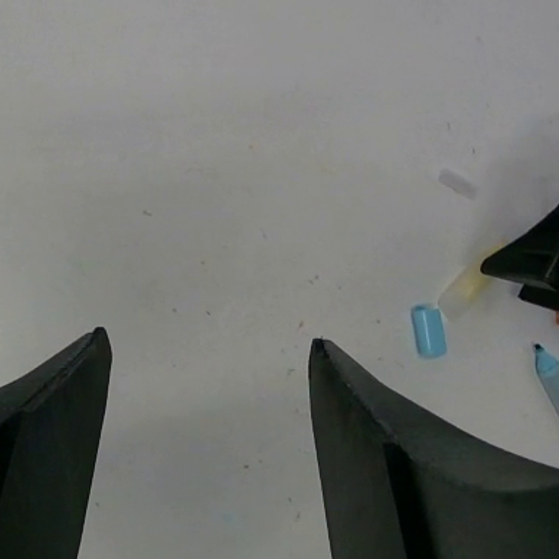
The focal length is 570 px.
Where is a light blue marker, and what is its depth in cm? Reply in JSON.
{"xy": [553, 380], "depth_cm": 52.6}
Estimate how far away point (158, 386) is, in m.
0.408
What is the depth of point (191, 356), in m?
0.420
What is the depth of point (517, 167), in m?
0.576
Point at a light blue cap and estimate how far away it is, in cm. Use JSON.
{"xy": [425, 314], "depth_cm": 48.5}
